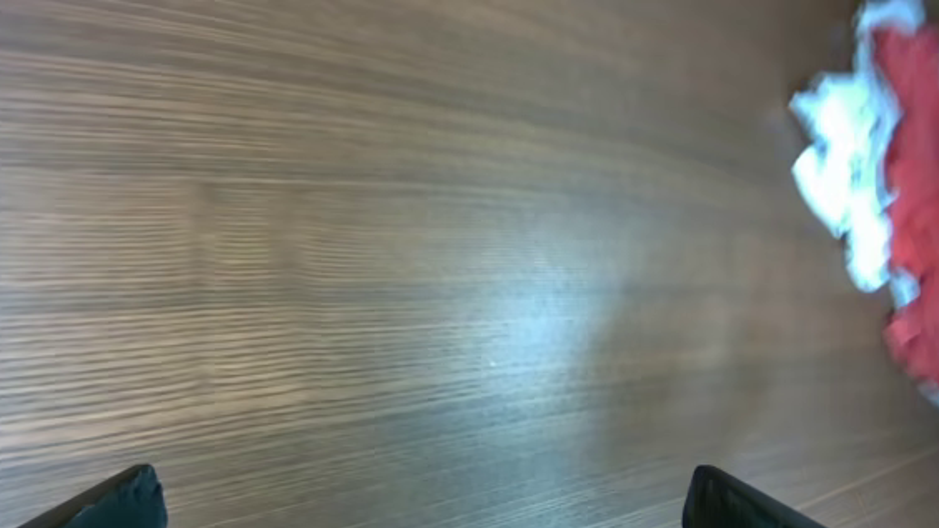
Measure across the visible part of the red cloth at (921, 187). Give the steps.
Physical span ≈ 37.0 cm
Edges: (916, 32), (929, 382)
Apparent span = sqrt((929 - 916)^2 + (382 - 32)^2) = 350 px
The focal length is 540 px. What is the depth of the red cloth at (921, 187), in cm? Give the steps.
Distance from the camera = focal length * physical span / apparent span = 540 * 37.0 / 350 = 57.1 cm
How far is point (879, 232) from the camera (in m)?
0.519
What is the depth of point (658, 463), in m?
0.340
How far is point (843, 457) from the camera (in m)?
0.465
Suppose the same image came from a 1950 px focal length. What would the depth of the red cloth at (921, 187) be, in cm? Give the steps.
Distance from the camera = focal length * physical span / apparent span = 1950 * 37.0 / 350 = 206.1 cm
